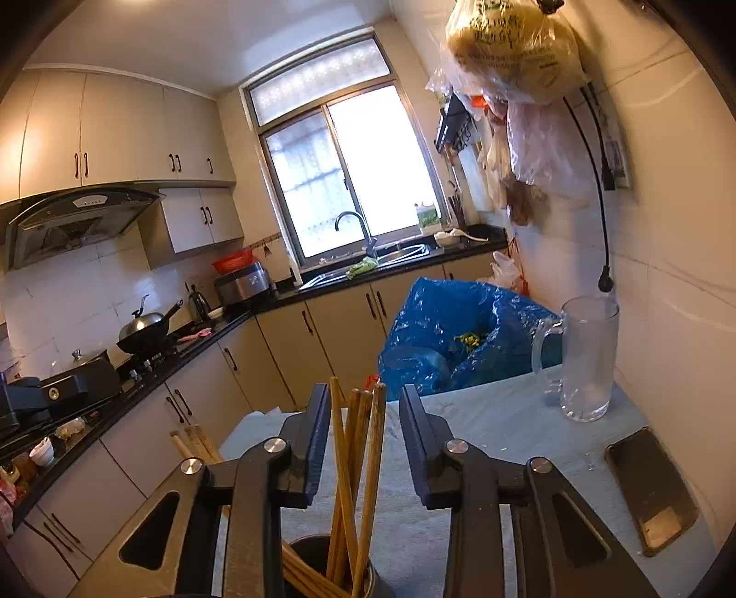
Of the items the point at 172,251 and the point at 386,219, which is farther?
the point at 386,219

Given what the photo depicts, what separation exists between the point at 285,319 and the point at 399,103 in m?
1.671

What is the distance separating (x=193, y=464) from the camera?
2.50 inches

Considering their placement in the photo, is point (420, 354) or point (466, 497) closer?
point (466, 497)

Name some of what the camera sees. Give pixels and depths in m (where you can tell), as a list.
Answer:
- cup (313,548): 0.161 m
- phone (653,488)
- clear glass mug (584,359)

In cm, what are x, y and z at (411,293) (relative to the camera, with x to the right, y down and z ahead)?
(12.1, -6.2, 70.5)

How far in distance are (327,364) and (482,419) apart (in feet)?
4.324

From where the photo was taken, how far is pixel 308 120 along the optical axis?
174.3 centimetres

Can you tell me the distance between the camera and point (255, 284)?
1567mm

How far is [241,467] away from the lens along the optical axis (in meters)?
0.066

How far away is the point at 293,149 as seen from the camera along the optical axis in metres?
1.852

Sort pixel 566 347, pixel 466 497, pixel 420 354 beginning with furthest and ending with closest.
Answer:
pixel 420 354 > pixel 566 347 > pixel 466 497

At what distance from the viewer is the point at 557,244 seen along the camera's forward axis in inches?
25.49

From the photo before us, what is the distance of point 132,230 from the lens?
127.0cm

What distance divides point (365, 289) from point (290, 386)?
0.825 m

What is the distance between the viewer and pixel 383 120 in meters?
1.631

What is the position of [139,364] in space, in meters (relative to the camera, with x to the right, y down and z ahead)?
(-1.014, 0.209, 0.972)

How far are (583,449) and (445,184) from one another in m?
1.712
